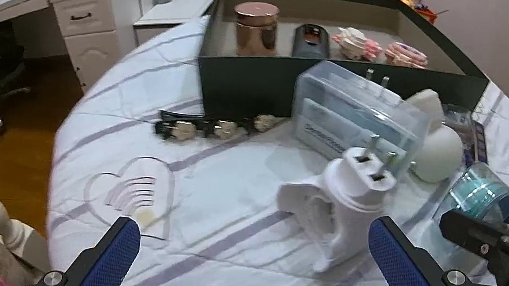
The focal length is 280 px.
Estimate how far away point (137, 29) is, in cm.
110.5
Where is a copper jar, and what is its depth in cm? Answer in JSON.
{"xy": [257, 18], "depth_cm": 25.9}
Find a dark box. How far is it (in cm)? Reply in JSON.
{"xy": [236, 85], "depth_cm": 20.8}
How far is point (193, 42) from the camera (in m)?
0.323
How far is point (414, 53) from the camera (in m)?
0.286
